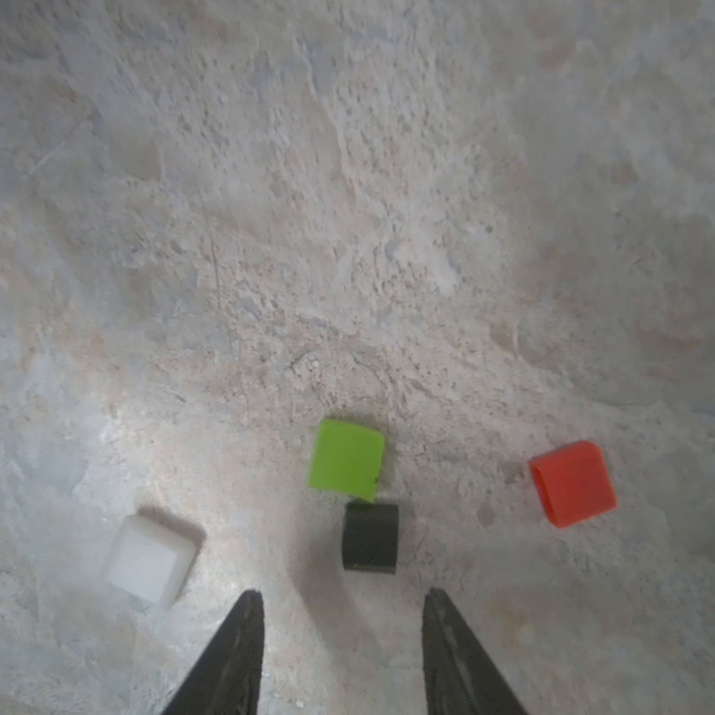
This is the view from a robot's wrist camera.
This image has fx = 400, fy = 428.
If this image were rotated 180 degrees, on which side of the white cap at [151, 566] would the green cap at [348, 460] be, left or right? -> Left.
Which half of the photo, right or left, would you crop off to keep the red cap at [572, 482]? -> Left.
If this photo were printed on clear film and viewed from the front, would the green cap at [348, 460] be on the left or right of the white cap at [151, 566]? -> Right.
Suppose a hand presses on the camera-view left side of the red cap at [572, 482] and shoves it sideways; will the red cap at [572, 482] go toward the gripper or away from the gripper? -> Away from the gripper.
